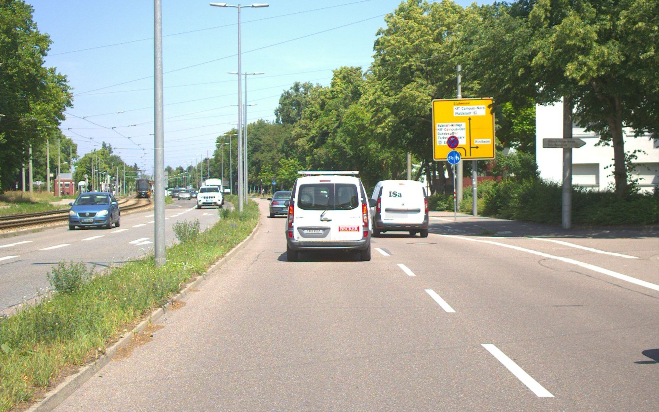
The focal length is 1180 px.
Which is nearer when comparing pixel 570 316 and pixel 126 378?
pixel 126 378

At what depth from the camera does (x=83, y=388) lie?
867cm

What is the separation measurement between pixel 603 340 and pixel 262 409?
5.05 m

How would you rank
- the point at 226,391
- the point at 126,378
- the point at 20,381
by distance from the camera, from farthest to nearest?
the point at 126,378 → the point at 226,391 → the point at 20,381

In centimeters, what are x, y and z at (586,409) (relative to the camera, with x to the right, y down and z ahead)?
(180, 144, 818)

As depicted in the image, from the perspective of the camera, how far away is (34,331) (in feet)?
33.5

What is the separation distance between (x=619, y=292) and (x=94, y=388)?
33.9ft

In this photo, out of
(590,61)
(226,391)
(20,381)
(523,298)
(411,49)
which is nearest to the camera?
(20,381)

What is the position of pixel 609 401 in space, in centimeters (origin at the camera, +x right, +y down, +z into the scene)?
(201, 142, 841)

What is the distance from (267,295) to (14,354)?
7.71m

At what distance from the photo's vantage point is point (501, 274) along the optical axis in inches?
799

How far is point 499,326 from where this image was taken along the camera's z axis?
1320 cm

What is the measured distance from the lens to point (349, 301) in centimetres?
1561

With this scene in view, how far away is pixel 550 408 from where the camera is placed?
27.0 feet

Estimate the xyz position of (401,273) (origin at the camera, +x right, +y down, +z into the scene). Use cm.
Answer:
(129, 123, 2041)

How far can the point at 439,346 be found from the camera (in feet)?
37.2

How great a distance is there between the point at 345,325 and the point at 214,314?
177cm

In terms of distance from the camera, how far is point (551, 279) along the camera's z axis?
1937cm

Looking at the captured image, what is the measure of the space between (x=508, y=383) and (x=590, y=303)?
673 centimetres

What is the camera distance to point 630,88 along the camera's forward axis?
124ft

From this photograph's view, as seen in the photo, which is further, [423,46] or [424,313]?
[423,46]

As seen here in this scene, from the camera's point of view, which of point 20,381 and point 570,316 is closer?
point 20,381

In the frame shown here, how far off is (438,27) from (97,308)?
62687 mm
